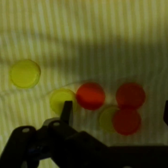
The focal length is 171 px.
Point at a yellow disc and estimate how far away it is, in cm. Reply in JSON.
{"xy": [58, 99], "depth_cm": 19.4}
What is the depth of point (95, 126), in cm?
20.2
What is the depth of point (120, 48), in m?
0.179
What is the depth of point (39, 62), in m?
0.187
